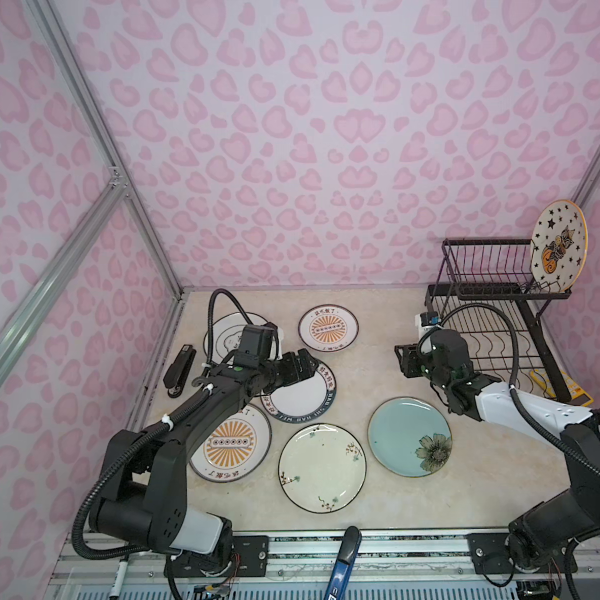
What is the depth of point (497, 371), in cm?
100.3
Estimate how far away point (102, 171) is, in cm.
89.8
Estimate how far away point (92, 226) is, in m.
0.810
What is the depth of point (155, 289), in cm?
115.2
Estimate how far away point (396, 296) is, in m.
1.202
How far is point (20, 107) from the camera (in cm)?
67.3
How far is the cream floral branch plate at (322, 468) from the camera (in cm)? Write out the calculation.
Edge pixels: (322, 423), (322, 514)
Real span ≈ 19.6 cm
Span in the image = 514 - 423 = 91 px
Focal length ≈ 370 px
Distance = focal length * real span / span in the image = 370 * 19.6 / 91 = 79.7 cm
